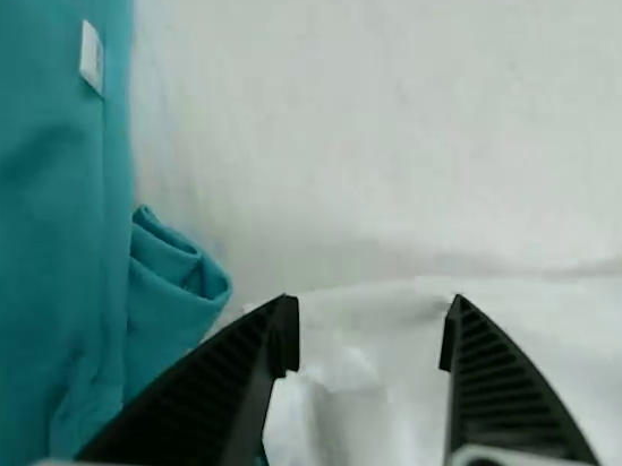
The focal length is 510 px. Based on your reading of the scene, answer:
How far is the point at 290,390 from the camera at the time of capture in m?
0.159

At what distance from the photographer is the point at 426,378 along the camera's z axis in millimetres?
155

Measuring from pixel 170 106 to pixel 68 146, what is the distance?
0.029 m

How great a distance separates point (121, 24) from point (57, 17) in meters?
0.016

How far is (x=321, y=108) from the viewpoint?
141 mm

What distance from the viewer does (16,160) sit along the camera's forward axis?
13.4 centimetres

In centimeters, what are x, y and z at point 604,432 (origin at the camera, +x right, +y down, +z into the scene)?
(8.9, 6.0, 15.6)

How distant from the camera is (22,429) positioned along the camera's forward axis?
14.6 cm

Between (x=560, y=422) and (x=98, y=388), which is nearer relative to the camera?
(x=560, y=422)

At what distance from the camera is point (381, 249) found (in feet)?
0.484

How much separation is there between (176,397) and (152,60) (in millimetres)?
93

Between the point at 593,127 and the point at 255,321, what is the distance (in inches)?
3.97

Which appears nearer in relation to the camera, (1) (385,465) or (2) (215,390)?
(2) (215,390)

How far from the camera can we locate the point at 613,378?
15.1 centimetres

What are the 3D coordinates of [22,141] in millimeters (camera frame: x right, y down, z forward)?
(-75, -24, 134)

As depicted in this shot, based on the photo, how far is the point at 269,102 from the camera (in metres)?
0.142

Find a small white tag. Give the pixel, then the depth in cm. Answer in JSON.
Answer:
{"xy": [93, 58], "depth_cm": 13.9}
